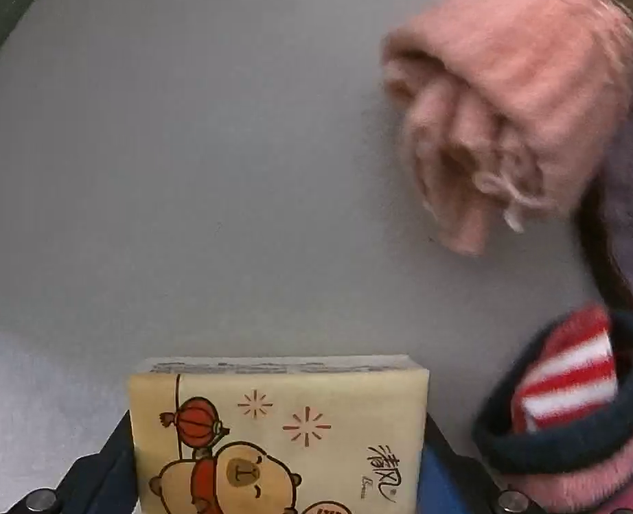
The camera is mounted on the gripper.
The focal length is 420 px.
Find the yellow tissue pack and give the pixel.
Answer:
(277, 446)
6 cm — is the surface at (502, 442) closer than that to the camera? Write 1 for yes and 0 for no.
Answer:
0
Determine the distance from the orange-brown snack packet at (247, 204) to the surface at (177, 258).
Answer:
I'd need a view that shows the orange-brown snack packet, and this one doesn't.
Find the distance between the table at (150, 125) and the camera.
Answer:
The depth is 10.5 cm.
